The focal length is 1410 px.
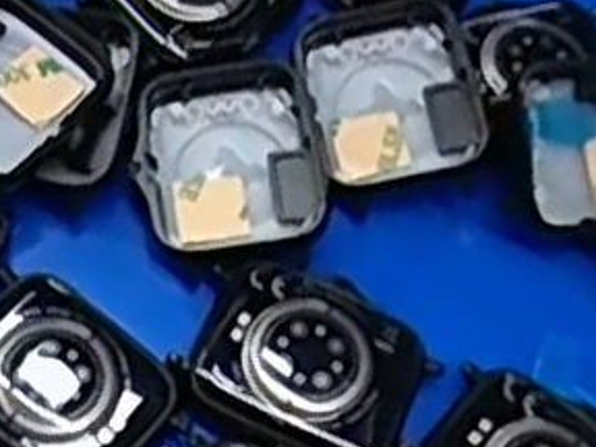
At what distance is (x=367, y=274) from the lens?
0.956ft

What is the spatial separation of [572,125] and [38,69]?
115 mm

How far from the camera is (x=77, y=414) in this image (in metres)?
0.259

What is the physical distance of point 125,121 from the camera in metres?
0.291

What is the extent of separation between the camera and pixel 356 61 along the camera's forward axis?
0.316 m

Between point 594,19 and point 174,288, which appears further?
point 594,19

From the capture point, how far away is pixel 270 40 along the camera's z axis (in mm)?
313

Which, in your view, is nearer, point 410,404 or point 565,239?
point 410,404

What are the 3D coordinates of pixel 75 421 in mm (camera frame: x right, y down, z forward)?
(-41, 37, 258)

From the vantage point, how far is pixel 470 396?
28.1cm

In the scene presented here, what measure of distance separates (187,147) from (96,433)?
0.070 metres

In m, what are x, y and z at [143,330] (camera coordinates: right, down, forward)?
(-0.031, 0.022, 0.286)

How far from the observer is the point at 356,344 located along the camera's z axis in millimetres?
275

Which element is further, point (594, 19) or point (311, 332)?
point (594, 19)

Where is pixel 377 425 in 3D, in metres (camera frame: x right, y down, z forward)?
(0.015, 0.039, 0.274)

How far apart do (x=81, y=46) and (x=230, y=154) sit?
40 mm

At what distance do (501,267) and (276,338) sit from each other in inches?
2.22

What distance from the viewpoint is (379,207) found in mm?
300

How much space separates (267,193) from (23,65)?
0.058 m

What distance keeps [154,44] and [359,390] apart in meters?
0.086

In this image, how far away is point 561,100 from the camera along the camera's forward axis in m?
0.312
